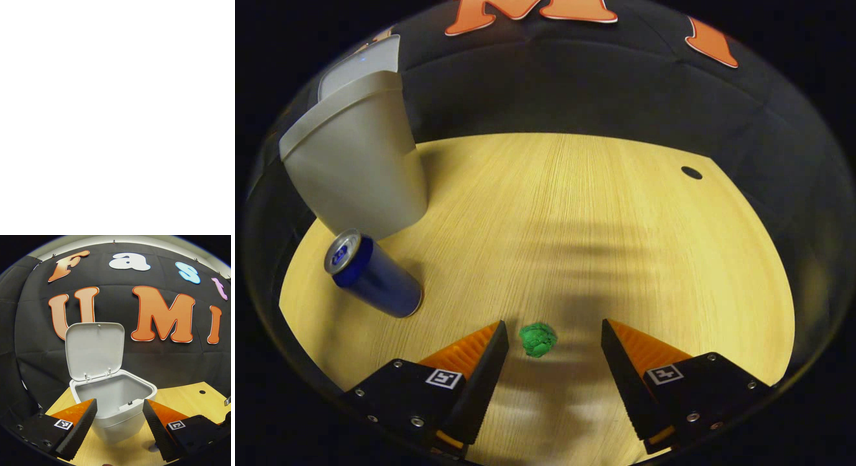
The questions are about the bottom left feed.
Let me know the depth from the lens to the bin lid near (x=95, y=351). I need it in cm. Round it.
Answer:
approximately 34 cm
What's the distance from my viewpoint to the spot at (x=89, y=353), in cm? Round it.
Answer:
approximately 33 cm
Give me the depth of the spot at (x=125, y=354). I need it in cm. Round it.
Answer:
approximately 53 cm
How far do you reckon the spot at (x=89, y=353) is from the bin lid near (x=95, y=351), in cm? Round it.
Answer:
approximately 2 cm
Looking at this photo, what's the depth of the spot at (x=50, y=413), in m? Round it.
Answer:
approximately 0.39 m
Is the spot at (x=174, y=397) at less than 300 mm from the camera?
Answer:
no
